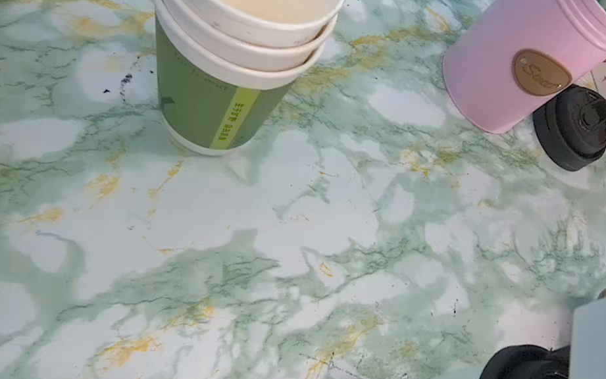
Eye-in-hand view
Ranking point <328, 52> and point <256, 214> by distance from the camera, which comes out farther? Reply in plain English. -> Of point <328, 52> and point <256, 214>, the one sitting further away is point <328, 52>.
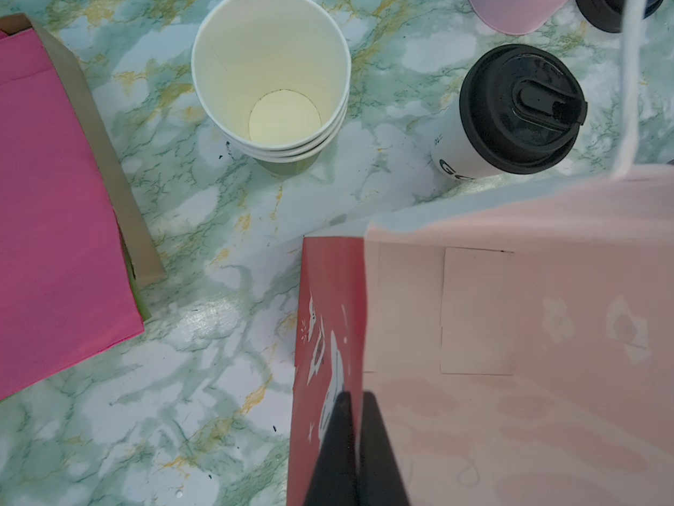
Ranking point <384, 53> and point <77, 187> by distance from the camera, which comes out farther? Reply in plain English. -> Of point <384, 53> and point <77, 187>, the one sitting further away is point <384, 53>.
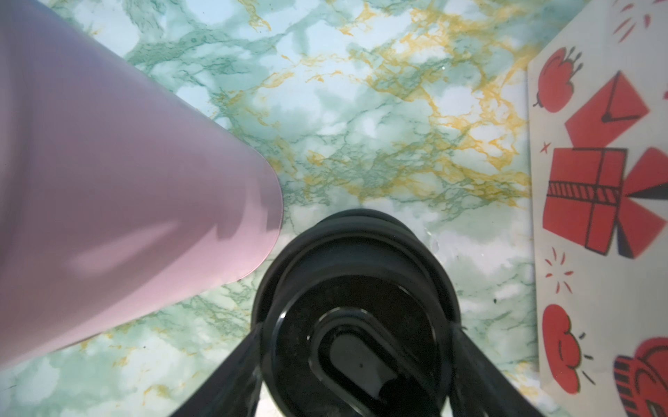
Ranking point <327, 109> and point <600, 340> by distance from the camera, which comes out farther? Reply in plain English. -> Of point <327, 109> and point <600, 340>, the one sitting further away is point <327, 109>.
